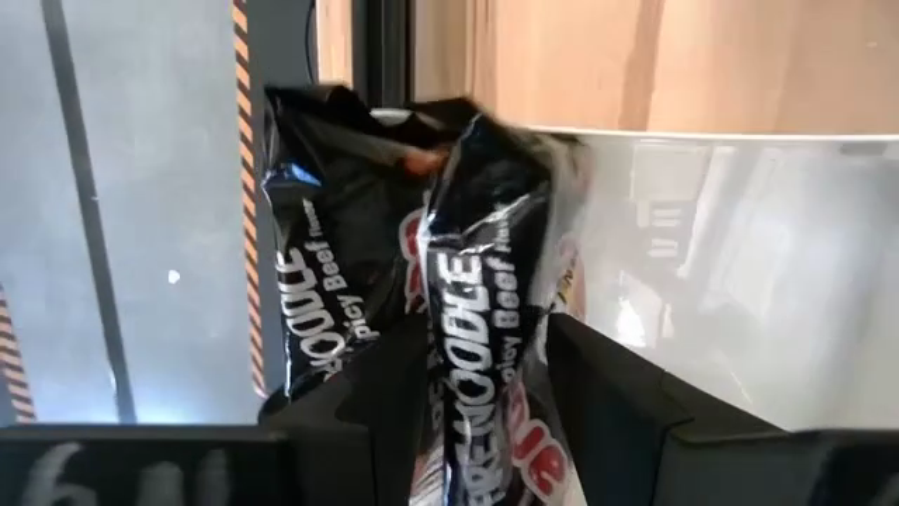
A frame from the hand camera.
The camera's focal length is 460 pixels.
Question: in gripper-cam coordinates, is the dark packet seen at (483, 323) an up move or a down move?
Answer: Up.

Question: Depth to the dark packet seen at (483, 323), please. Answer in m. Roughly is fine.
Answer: Approx. 0.08m.

